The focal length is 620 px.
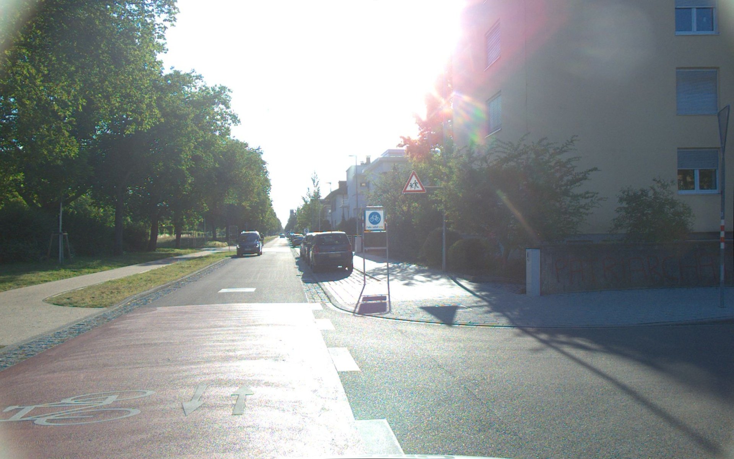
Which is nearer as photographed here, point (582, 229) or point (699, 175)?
point (582, 229)

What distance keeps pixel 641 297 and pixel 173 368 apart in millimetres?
9441

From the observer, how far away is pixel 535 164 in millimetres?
21689

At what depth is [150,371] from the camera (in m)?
7.00

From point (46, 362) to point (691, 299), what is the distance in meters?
11.2

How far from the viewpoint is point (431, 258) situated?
2499cm

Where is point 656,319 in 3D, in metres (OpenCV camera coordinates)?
(4.83, 1.51, 10.50)

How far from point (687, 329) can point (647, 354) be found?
8.19ft

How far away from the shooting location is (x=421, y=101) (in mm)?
48339

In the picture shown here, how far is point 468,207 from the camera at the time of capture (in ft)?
62.8

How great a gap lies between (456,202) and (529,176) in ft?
9.06

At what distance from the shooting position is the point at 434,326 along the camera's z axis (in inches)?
411

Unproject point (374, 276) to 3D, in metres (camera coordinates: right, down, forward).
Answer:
(0.03, 1.71, 22.00)

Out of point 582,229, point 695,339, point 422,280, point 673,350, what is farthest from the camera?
point 582,229

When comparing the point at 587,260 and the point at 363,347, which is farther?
the point at 587,260

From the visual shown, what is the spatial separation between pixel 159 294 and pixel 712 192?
752 inches

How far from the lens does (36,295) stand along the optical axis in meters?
16.2

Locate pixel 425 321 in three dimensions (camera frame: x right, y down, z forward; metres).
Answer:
(0.93, 1.62, 10.93)

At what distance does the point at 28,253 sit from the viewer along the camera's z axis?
85.2ft

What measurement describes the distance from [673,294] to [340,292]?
8.25m

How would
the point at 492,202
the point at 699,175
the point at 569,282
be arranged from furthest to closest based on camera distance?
the point at 699,175 > the point at 492,202 > the point at 569,282

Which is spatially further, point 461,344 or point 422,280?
point 422,280

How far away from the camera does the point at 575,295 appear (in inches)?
518
